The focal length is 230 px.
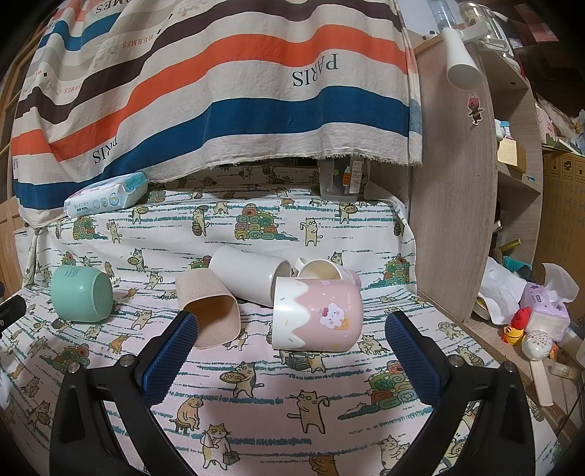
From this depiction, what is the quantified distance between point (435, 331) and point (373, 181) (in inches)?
14.58

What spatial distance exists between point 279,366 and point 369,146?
32.7 cm

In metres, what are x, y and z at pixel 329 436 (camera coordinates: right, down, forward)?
(0.031, 0.156, 0.135)

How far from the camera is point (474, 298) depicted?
254 mm

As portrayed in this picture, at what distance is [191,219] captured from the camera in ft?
1.205

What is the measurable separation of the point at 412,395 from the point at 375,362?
0.206 feet

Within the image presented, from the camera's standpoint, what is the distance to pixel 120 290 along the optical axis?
0.340 m

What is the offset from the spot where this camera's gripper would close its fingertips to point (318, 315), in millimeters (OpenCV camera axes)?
(24, 29, 80)

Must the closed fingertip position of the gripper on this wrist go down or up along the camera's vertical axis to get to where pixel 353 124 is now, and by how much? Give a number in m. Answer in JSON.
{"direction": "up", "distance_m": 0.222}

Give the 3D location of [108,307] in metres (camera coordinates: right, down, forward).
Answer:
(-0.291, 0.096, 0.258)

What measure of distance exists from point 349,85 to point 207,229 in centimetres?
33.9

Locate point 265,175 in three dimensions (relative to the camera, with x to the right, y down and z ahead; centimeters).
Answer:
(-6.4, -17.3, 52.1)

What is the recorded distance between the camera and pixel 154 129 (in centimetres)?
35.0

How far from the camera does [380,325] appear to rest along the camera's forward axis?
11.51 inches

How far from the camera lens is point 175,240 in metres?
0.375

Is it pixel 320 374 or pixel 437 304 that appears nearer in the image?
pixel 320 374

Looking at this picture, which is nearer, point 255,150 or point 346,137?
point 346,137

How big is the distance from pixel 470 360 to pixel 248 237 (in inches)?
15.60

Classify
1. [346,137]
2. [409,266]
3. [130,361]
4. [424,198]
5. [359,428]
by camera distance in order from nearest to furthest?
[130,361] → [359,428] → [346,137] → [424,198] → [409,266]

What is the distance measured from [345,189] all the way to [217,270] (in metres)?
0.258

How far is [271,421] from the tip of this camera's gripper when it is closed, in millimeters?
115

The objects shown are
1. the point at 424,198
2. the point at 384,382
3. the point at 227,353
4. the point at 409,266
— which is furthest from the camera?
the point at 409,266

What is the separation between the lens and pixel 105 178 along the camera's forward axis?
1.314ft

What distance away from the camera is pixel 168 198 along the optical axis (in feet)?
1.431

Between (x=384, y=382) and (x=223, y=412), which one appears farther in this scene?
(x=384, y=382)

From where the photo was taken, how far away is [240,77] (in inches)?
11.31

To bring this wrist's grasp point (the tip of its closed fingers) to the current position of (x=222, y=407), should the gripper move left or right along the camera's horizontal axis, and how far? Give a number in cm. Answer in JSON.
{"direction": "left", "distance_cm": 6.4}
